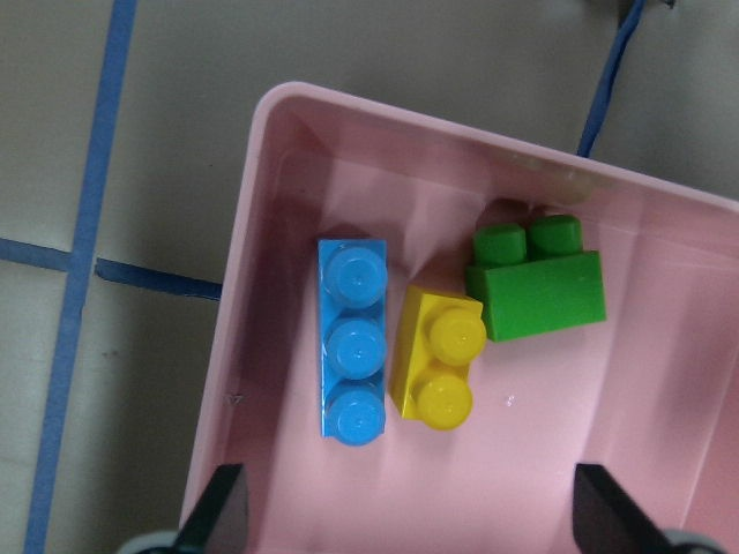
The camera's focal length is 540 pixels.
<question>How wide is the blue block, for grasping purposes? Give it in centimeters.</question>
<answer>3.2</answer>
<question>How long is the blue block in reality? Give it in centimeters.</question>
<answer>9.5</answer>
<question>What distance separates the blue block from the camera? Give it in centimeters.</question>
<answer>24.1</answer>
